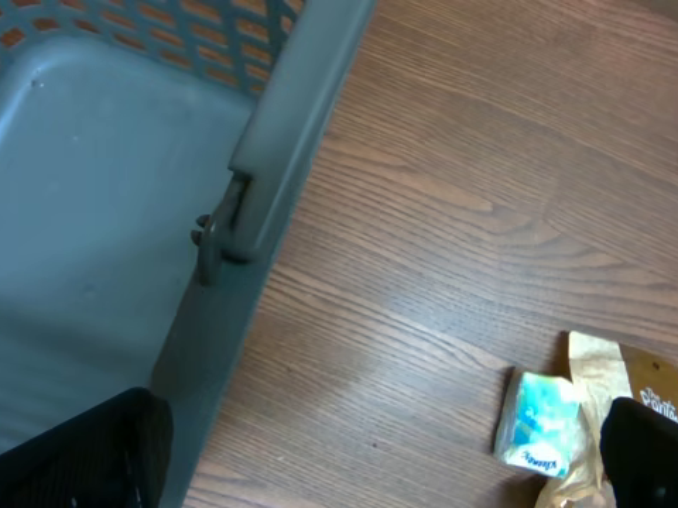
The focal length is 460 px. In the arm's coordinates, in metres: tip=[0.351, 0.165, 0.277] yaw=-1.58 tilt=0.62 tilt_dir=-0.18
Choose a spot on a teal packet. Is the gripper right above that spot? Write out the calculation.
Teal packet: at (538, 432)
Where the gripper would land: (335, 351)
Offset right in the image ~ 0.156 m
Offset up in the image ~ -0.058 m
Image right, in the arm's axes = (cos(yaw), sin(yaw)) = (cos(-1.58), sin(-1.58)) = (-0.009, -1.000)
Image up, in the arm's axes = (-sin(yaw), cos(yaw)) = (1.000, -0.009)
Move = offset right * image right + offset up * image up = 0.156 * (-0.009, -1.000) + (-0.058) * (1.000, -0.009) = (-0.059, -0.155) m
New position = tip + move = (0.351, 0.165) + (-0.059, -0.155) = (0.292, 0.010) m
Distance to move = sqrt((-0.059)**2 + (-0.155)**2) = 0.166 m
Lined up (within 0.02 m)? 0.166 >= 0.02, so no
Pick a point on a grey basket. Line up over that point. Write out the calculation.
Grey basket: at (130, 112)
Where the gripper would land: (335, 351)
Offset right in the image ~ -0.164 m
Offset up in the image ~ 0.181 m
Image right, in the arm's axes = (cos(yaw), sin(yaw)) = (cos(-1.58), sin(-1.58)) = (-0.009, -1.000)
Image up, in the arm's axes = (-sin(yaw), cos(yaw)) = (1.000, -0.009)
Move = offset right * image right + offset up * image up = -0.164 * (-0.009, -1.000) + 0.181 * (1.000, -0.009) = (0.182, 0.162) m
New position = tip + move = (0.351, 0.165) + (0.182, 0.162) = (0.533, 0.327) m
Distance to move = sqrt(0.182**2 + 0.162**2) = 0.244 m
Lined up before the move (within 0.02 m)? 0.244 >= 0.02, so no
